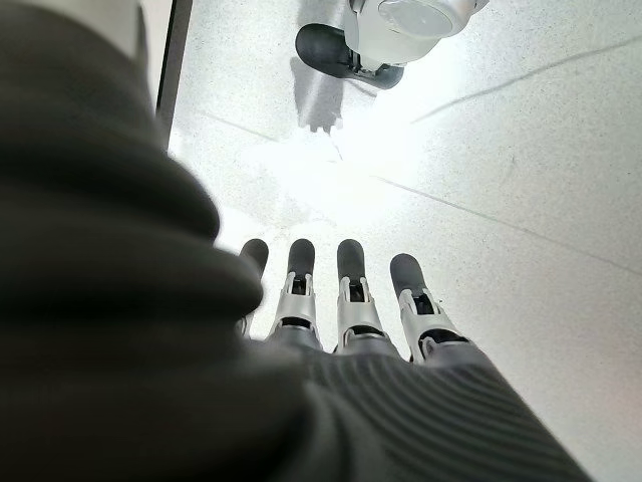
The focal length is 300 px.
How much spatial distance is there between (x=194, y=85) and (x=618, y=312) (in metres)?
0.94

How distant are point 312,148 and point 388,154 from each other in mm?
139

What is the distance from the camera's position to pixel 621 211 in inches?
20.69

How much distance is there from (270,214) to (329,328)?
0.30m

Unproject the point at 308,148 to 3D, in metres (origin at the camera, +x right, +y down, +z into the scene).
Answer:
(0.023, -0.179, 0.553)

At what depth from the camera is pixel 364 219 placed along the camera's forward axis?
0.59 meters

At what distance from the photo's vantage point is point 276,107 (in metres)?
0.53

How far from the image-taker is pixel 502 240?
1.878ft

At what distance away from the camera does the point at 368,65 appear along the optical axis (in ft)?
1.59

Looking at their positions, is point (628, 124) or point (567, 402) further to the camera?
point (567, 402)

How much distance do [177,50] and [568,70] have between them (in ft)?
2.08

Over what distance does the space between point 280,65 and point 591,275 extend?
70.7 cm

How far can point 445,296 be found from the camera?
0.63 metres

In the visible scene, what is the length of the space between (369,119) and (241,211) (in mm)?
298

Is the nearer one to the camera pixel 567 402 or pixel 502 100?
pixel 502 100

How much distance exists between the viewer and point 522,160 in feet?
1.71

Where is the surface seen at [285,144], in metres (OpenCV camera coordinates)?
(-0.020, -0.187, 0.554)

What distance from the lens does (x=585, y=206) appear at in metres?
0.53

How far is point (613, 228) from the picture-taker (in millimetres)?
537

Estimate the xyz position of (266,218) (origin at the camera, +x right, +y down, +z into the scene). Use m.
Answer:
(-0.061, -0.054, 0.611)
